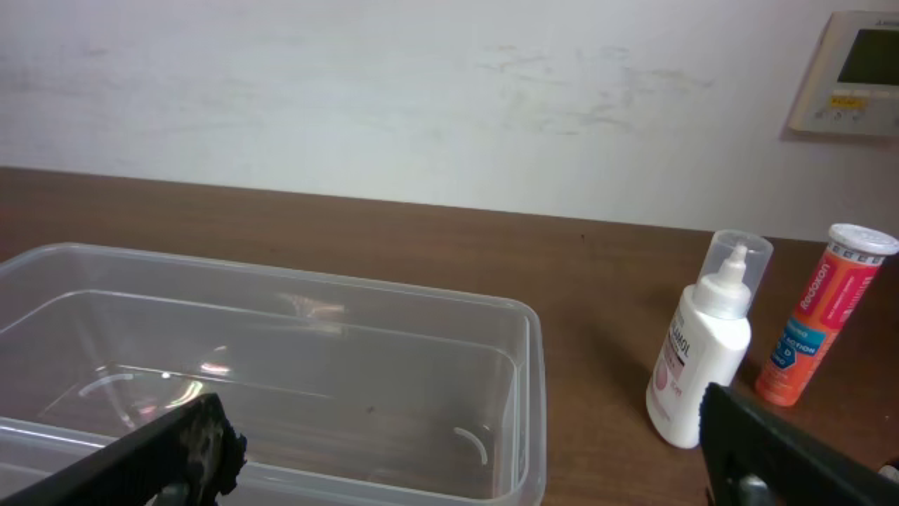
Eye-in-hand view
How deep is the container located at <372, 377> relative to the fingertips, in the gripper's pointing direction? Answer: The remaining forward travel before the fingers are even with the container located at <372, 377> is 170 millimeters.
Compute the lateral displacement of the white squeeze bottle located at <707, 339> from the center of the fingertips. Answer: With respect to the gripper tips, the lateral displacement of the white squeeze bottle located at <707, 339> is 150 millimeters right.
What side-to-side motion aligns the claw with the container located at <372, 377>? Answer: To be in line with the container located at <372, 377>, the fingertips should slide 50 millimeters left.
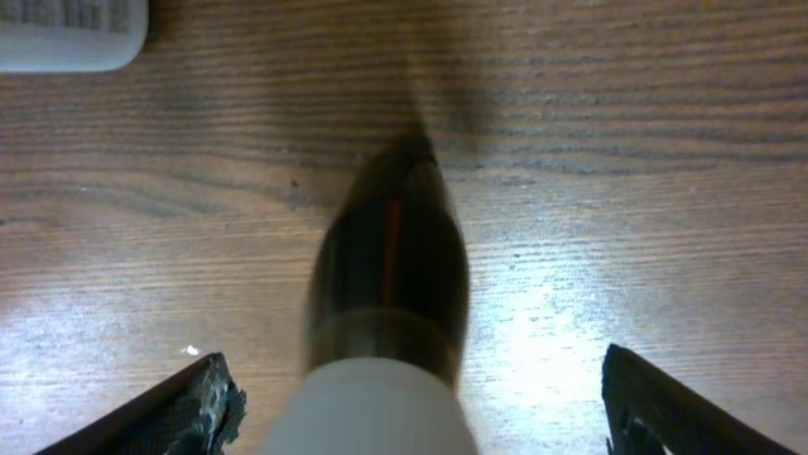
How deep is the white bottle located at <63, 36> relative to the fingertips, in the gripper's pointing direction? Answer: The remaining forward travel before the fingers are even with the white bottle located at <63, 36> is 31 millimeters.
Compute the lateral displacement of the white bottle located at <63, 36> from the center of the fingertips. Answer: With respect to the gripper tips, the lateral displacement of the white bottle located at <63, 36> is 78 millimeters left.
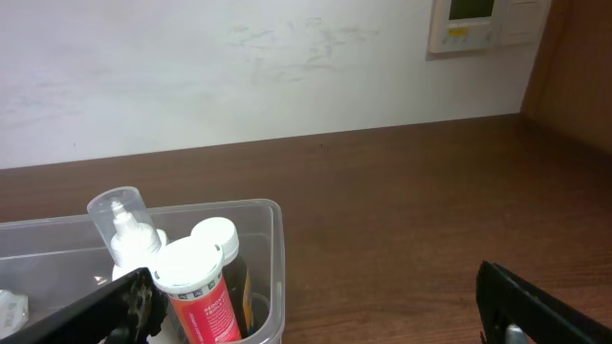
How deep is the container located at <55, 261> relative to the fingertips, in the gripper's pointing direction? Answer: The remaining forward travel before the fingers are even with the container located at <55, 261> is 140 millimeters.
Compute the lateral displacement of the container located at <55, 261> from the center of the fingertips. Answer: With respect to the gripper tips, the lateral displacement of the container located at <55, 261> is 219 millimeters left.
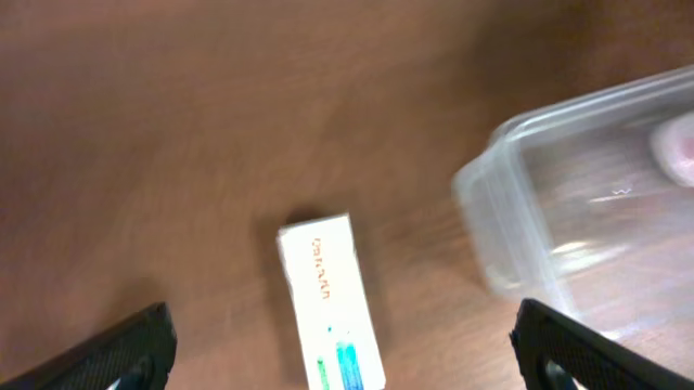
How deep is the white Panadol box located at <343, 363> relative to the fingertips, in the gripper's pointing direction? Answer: The remaining forward travel before the fingers are even with the white Panadol box located at <343, 363> is 93 millimeters.
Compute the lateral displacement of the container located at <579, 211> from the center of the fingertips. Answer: With respect to the gripper tips, the lateral displacement of the container located at <579, 211> is 200 millimeters right.
